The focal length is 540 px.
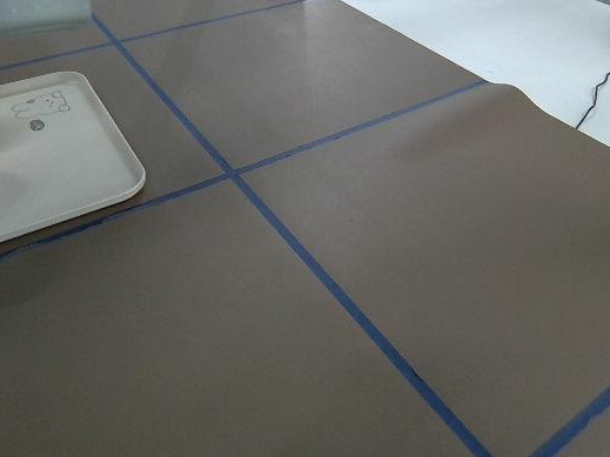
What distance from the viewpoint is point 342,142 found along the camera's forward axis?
647 mm

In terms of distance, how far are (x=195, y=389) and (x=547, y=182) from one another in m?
0.424

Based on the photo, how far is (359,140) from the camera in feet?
2.127

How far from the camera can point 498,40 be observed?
109.4 cm

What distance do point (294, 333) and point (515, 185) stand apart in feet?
0.999

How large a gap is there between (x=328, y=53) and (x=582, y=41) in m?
0.610

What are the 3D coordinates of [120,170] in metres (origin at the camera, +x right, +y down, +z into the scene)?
(-0.203, -0.064, 0.607)

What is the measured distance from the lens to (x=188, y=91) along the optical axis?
2.431 feet

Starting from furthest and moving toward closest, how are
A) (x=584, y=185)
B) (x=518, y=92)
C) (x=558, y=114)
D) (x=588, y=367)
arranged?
(x=558, y=114) > (x=518, y=92) > (x=584, y=185) > (x=588, y=367)

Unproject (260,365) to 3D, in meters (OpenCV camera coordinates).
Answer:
(-0.034, 0.106, 0.421)

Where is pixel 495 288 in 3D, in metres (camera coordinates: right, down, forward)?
(0.168, 0.053, 0.476)

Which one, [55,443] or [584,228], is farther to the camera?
[584,228]

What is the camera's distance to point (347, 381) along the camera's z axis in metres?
0.410

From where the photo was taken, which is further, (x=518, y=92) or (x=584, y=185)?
(x=518, y=92)

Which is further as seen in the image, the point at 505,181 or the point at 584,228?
the point at 505,181

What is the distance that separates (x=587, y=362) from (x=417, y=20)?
3.074 feet

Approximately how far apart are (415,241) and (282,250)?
0.419 ft

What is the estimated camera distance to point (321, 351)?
1.412 feet

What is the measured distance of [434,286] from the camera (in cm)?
47.8

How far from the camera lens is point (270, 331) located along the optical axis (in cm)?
44.5

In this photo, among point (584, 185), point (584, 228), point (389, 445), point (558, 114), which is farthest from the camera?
point (558, 114)

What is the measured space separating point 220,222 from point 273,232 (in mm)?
55

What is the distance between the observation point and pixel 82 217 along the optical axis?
55.2 centimetres
